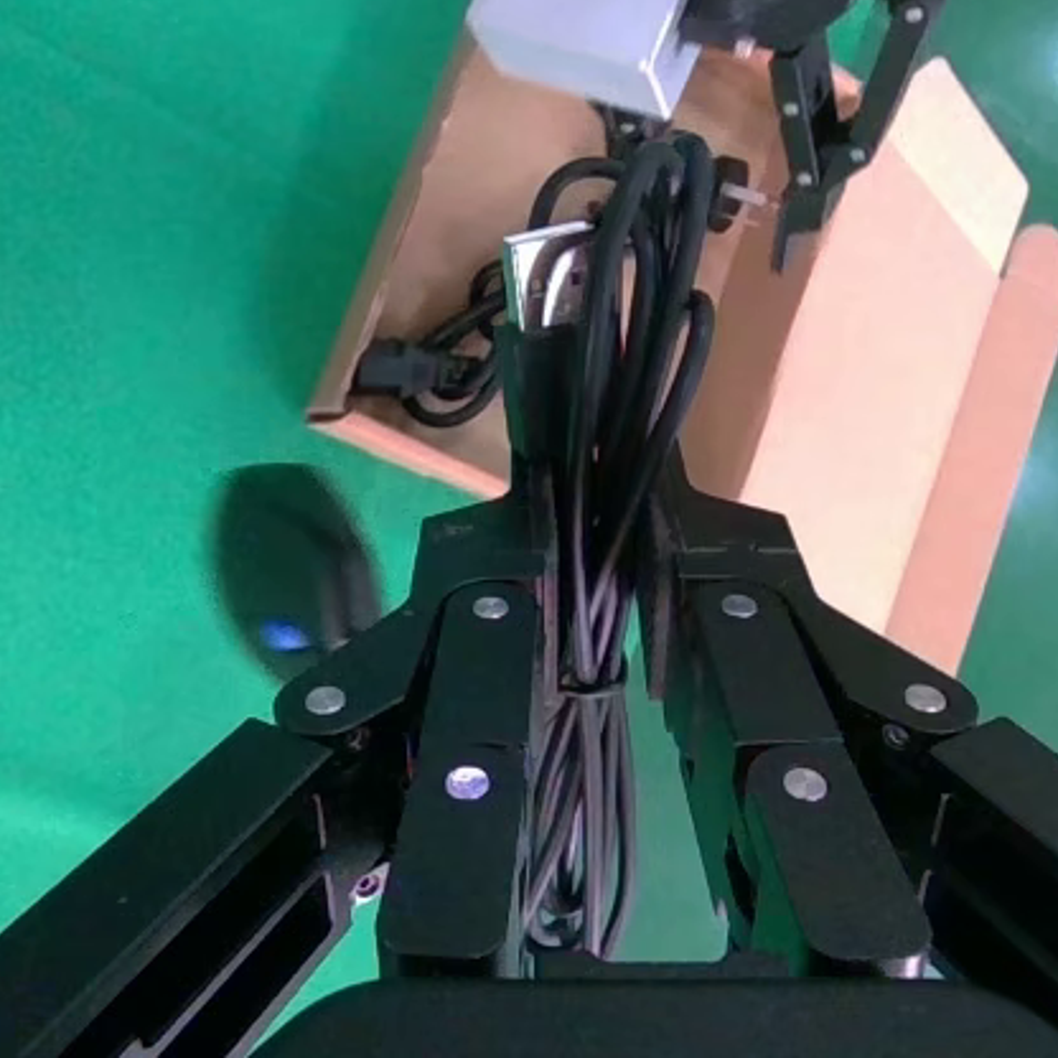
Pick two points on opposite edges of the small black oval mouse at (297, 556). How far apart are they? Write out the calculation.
Physical span ≈ 6.0 cm
Endpoints: (223, 594), (357, 527)
Span in the image = √((357 - 223)² + (594 - 527)²) = 150 px
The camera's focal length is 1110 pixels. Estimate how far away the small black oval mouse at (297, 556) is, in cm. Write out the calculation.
Distance from the camera = focal length · physical span / span in the image = 1110 · 6.0 / 150 = 44.4 cm
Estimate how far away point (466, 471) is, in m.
0.44
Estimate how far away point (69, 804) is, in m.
0.42
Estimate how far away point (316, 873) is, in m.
0.09
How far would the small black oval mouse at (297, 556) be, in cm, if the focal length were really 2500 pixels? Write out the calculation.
Distance from the camera = focal length · physical span / span in the image = 2500 · 6.0 / 150 = 100.0 cm
